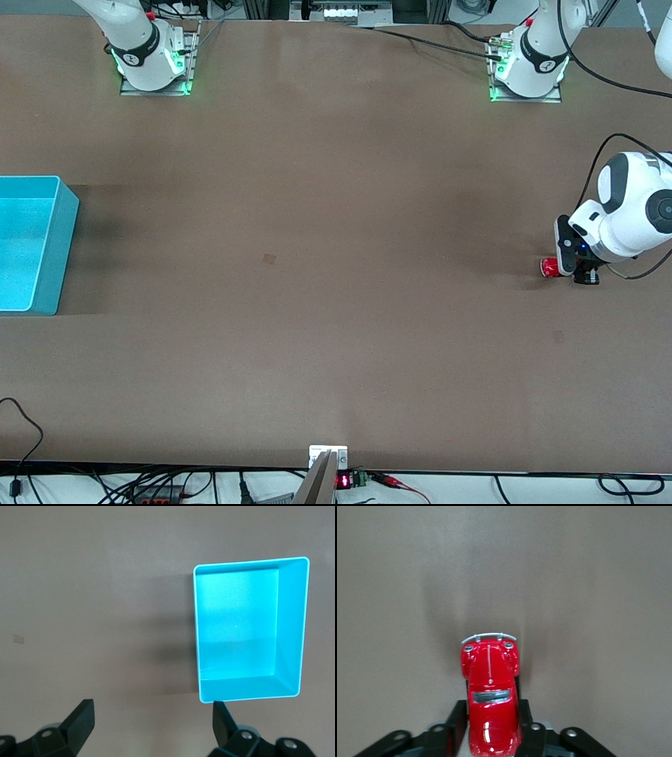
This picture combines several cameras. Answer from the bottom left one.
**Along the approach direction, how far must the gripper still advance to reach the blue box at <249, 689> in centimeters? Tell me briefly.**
The blue box at <249, 689>: 33.7 centimeters.

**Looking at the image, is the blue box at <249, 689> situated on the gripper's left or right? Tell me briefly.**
Looks like right.

